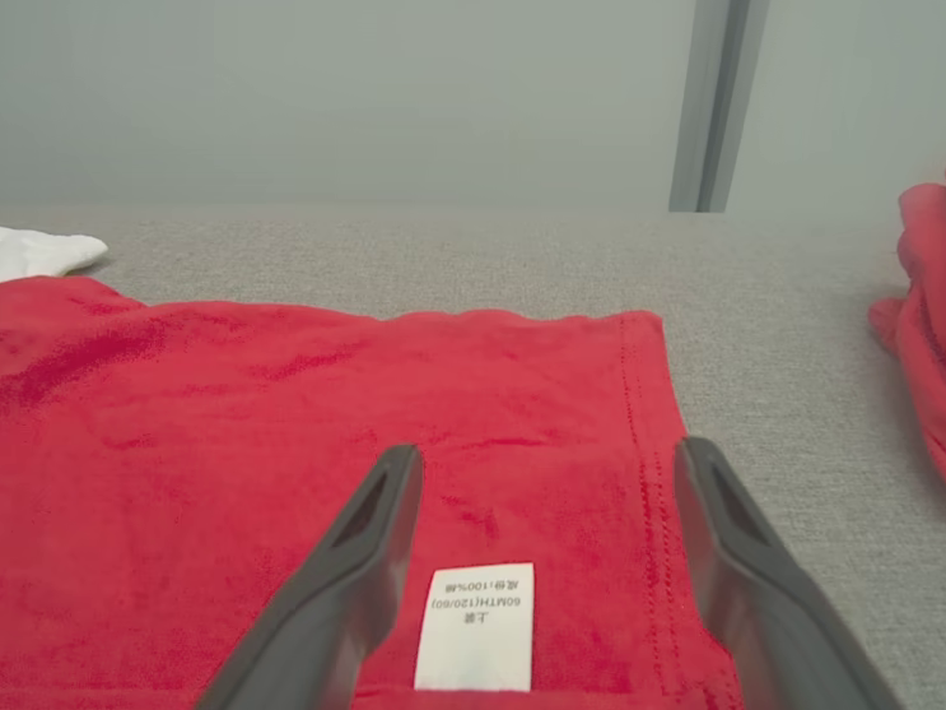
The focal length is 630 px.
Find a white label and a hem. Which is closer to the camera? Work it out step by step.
White label: pixel (478, 626), depth ≈ 15.0 cm
Hem: pixel (646, 379), depth ≈ 22.9 cm
Comparison: 15.0 < 22.9
Closer: white label
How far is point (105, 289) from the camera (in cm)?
24.5
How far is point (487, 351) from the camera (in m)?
0.24
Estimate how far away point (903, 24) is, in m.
0.57
